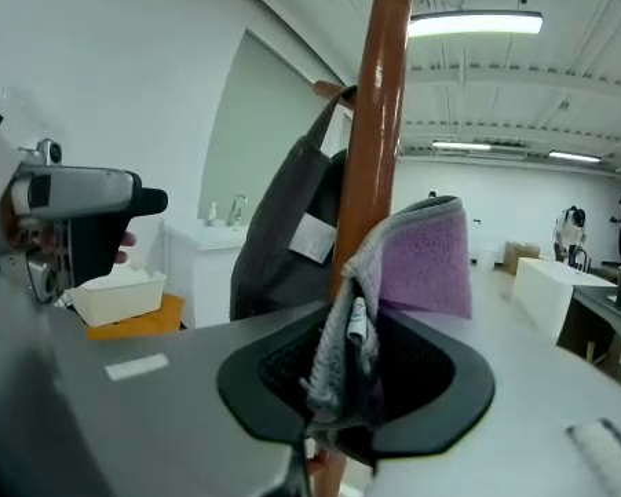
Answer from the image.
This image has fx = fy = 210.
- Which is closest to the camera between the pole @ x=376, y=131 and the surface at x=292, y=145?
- The pole @ x=376, y=131
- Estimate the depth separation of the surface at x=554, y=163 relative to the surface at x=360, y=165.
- 1.90 m
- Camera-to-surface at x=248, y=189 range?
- 1.75 m
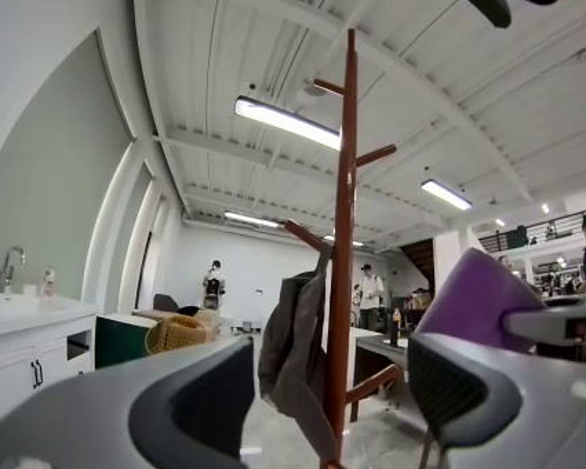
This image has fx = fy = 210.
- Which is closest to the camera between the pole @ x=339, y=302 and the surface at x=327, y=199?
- The pole @ x=339, y=302
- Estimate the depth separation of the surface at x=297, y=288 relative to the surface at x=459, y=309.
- 0.14 m
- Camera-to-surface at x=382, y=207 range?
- 3.68 m
